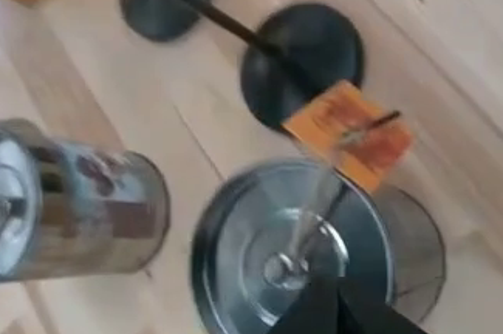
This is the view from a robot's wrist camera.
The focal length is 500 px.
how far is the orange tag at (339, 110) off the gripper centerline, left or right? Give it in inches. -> Right by 0.3 in
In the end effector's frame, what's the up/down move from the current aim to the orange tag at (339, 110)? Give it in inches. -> Up by 1.1 in
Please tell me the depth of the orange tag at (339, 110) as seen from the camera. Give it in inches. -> 6.7 in
